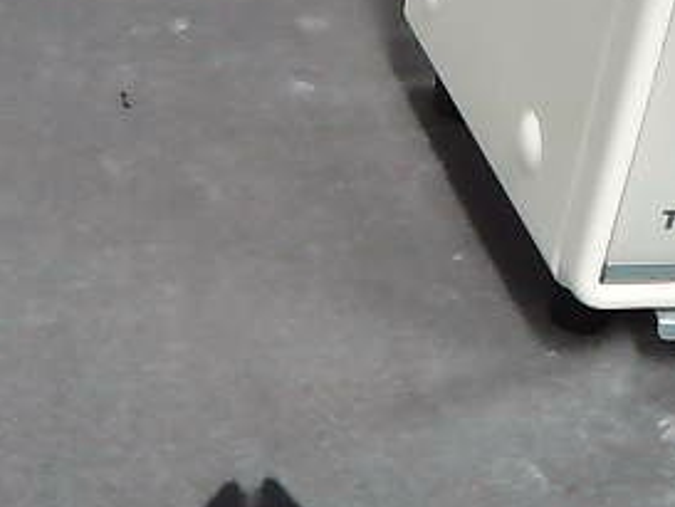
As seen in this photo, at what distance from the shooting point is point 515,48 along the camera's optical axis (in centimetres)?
35.8

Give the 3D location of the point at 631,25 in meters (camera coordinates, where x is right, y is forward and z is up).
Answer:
(0.072, 0.283, 0.056)

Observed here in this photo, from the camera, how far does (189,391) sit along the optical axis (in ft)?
1.04

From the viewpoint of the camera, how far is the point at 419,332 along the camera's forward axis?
1.157 feet

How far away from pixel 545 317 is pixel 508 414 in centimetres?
5.2

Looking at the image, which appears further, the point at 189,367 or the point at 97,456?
the point at 189,367

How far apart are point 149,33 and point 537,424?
300 millimetres

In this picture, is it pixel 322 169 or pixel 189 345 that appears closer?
pixel 189 345

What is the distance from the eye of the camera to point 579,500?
29.9 cm

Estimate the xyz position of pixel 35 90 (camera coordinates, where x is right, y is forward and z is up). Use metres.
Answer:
(-0.129, 0.472, 0.070)

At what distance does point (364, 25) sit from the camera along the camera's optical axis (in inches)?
22.17

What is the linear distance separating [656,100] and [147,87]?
0.832 ft

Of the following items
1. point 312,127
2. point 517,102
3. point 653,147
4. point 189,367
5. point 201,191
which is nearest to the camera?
point 653,147

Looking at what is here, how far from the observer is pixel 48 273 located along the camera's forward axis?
36.0cm

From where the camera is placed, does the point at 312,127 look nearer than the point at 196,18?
Yes

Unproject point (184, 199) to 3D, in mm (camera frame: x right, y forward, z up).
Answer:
(-56, 407, 20)

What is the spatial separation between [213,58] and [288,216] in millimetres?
141

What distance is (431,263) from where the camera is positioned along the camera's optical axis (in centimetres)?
38.6

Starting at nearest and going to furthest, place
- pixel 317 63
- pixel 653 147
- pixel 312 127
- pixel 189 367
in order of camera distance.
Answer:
pixel 653 147 < pixel 189 367 < pixel 312 127 < pixel 317 63

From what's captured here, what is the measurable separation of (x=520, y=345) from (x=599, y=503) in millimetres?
66

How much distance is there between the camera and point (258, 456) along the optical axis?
0.30 metres

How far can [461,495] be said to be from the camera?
29.5 centimetres

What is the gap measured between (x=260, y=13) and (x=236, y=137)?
13.6 cm
